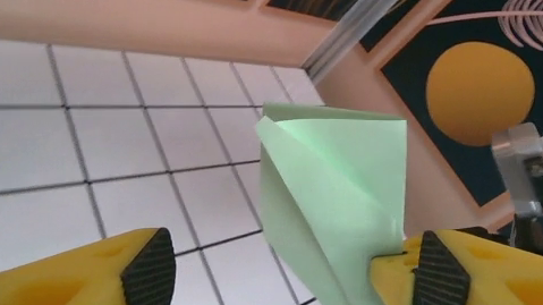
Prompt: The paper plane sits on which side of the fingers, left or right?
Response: right

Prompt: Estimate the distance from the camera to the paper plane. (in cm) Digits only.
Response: 26.1

